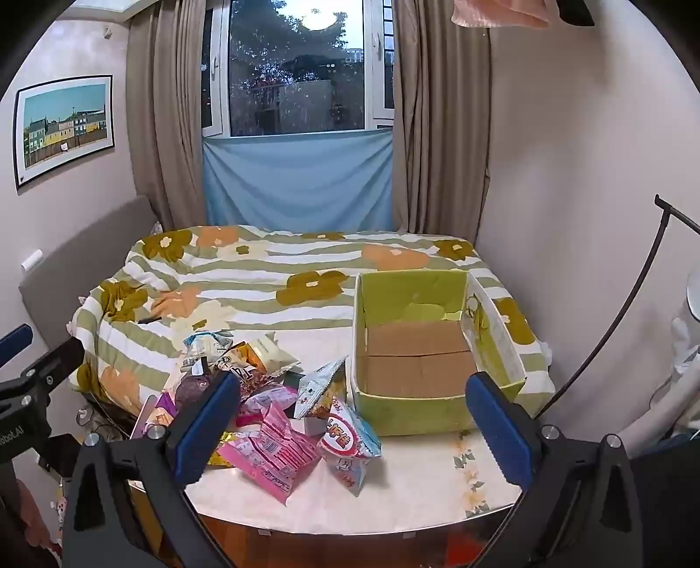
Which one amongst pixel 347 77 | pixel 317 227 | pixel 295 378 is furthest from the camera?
pixel 317 227

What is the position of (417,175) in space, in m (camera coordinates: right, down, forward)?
(0.362, -0.668, 1.348)

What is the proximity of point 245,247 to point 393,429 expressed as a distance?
45.59 inches

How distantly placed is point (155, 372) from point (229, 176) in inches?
51.07

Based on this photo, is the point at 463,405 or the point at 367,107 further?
the point at 367,107

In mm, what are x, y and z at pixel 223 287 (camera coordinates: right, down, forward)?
(-539, -41, 1048)

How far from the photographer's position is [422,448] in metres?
0.36

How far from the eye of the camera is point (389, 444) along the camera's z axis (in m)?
0.37

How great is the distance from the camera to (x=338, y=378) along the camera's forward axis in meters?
0.37

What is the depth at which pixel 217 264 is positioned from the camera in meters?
1.15

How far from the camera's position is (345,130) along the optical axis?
1390mm

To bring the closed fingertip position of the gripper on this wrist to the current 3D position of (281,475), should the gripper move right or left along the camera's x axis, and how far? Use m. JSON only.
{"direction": "left", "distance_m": 0.094}

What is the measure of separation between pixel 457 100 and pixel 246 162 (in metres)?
1.31

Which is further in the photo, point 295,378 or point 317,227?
point 317,227

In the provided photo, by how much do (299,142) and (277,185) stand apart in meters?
0.31

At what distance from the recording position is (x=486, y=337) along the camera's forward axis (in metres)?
0.45

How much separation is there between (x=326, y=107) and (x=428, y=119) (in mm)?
600

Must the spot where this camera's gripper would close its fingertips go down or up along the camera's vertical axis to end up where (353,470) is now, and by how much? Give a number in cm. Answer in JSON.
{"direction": "down", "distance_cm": 18.8}

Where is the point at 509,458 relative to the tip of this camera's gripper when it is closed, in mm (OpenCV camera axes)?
(53, 19, -61)

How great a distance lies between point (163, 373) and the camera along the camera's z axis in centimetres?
69.6

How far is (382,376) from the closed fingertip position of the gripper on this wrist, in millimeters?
377

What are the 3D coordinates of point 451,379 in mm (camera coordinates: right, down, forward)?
(185, 154, 459)

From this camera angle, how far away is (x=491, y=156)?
3.982 feet

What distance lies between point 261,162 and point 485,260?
57.86 inches

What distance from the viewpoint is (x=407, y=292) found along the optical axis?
0.57 meters

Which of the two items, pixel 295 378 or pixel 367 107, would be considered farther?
pixel 367 107

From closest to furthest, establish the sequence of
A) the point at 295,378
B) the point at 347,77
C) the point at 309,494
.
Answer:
the point at 309,494
the point at 295,378
the point at 347,77
